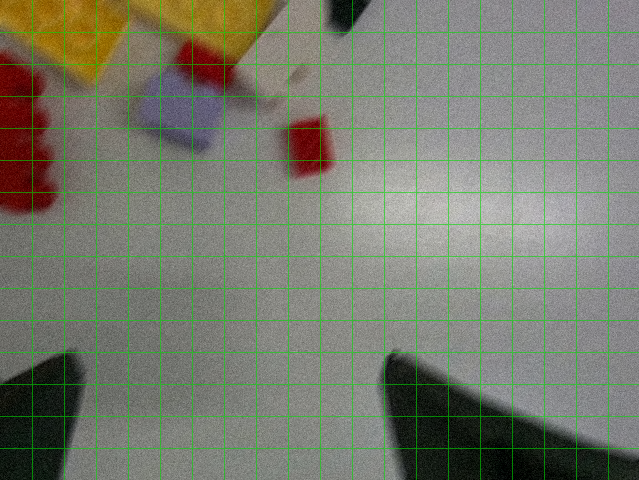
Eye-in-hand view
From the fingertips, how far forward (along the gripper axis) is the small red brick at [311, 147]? 12.8 cm
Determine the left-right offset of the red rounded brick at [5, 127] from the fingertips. Left by 9.2 cm
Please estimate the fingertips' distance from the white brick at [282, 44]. 13.8 cm
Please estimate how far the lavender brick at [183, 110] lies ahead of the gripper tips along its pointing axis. 11.7 cm
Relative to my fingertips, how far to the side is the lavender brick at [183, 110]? Left by 2.0 cm
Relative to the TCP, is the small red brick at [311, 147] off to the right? Yes
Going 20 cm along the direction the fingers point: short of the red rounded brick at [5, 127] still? No
